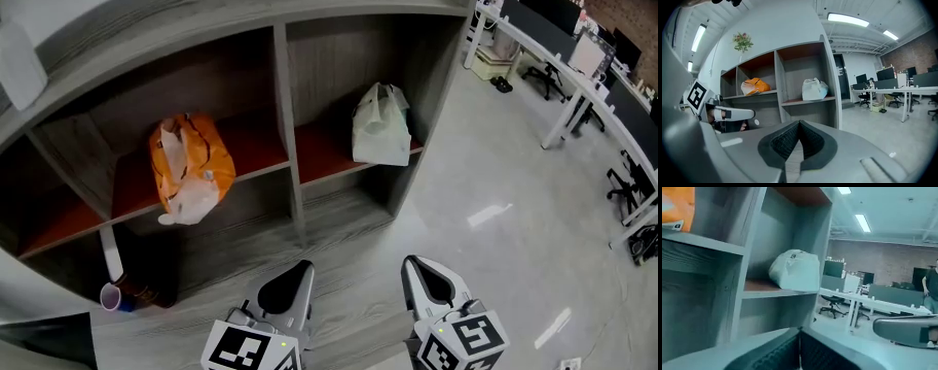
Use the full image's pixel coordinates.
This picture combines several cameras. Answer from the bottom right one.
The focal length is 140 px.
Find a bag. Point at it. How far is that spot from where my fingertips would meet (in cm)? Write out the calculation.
Where the fingertips would meet: pixel (803, 326), depth ≈ 11.0 cm
Bag: pixel (794, 270), depth ≈ 30.5 cm
Ahead = object depth - fingertip depth = 30.5 - 11.0 = 19.5 cm
Right of the fingertips ≈ -0.8 cm
Down from the fingertips ≈ -3.4 cm
Total distance = √(ahead² + right² + down²) = √(19.5² + (-0.8)² + (-3.4)²) = 19.8 cm
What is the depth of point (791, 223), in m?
0.470
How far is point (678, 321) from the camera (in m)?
0.225
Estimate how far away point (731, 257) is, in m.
0.217
